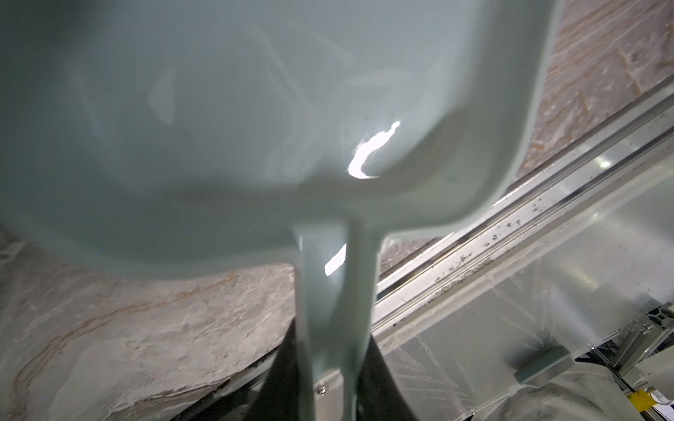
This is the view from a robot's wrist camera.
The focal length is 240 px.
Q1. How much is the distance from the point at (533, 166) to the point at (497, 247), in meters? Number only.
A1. 0.060

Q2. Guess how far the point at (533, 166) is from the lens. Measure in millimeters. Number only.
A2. 137

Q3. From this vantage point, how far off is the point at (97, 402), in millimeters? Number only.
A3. 147

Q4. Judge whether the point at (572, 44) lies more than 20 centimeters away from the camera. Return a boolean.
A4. false

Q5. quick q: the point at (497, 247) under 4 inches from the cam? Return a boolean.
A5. false

